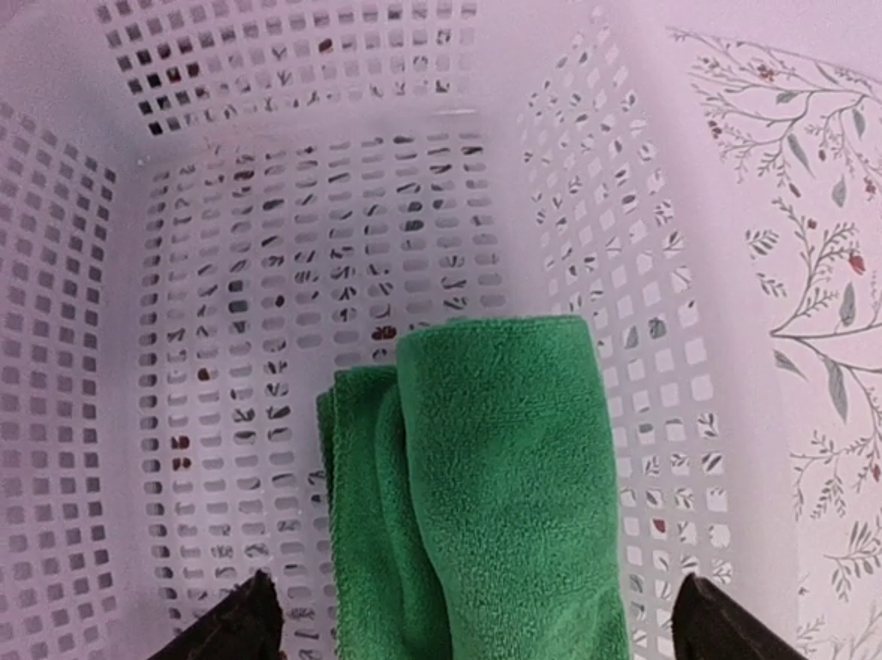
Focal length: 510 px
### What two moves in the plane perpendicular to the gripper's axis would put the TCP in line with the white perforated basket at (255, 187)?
Move 105mm to the left and 64mm up.

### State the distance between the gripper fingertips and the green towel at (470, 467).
52mm away.

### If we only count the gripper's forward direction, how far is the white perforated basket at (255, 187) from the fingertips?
Around 167mm forward.

